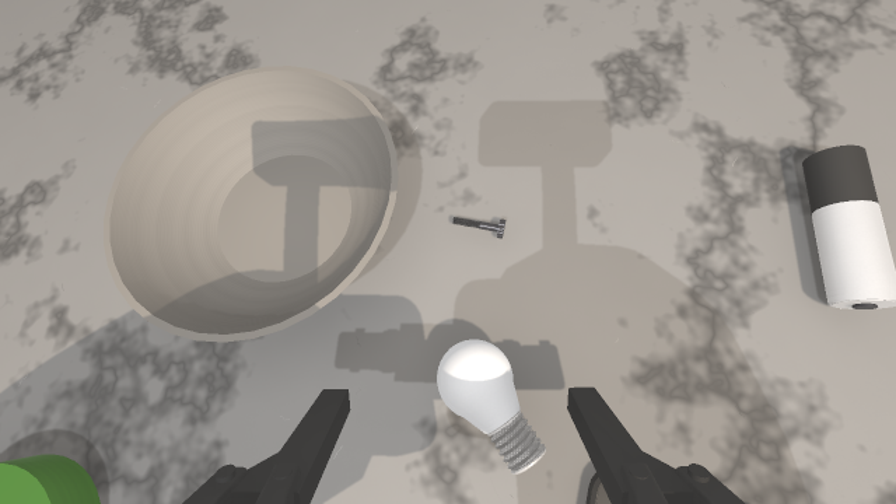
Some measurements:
Follow the gripper's pointing line: does it get within 2 centimeters of the bolt? True or false? -> False.
What vertical jog, in the end effector's frame, puts the fingertips in line with the battery (centimetres)? -> 5.8 centimeters up.
Question for the scene: gripper goes 20 centimeters ahead in its facing direction — is point (x=422, y=144) still beyond it? True or false? -> False.
